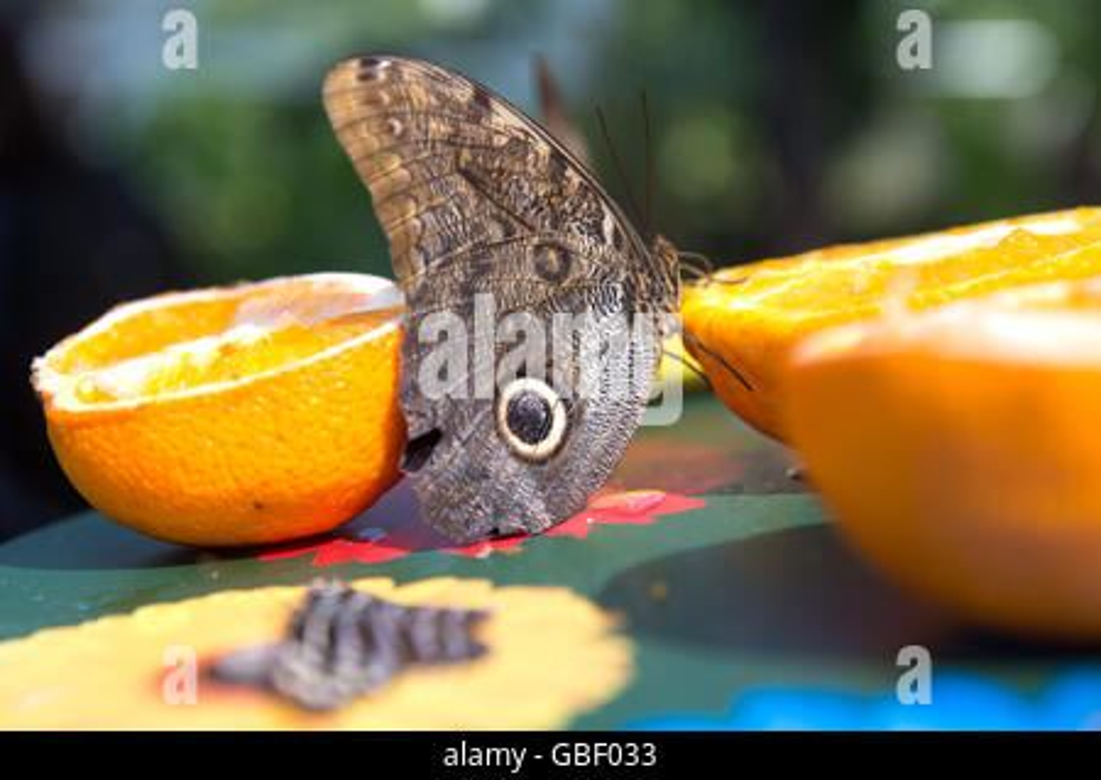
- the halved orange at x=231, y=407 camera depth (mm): 312
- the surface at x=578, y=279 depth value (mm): 325
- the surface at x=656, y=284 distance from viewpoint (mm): 332
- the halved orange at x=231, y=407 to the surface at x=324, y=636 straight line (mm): 64
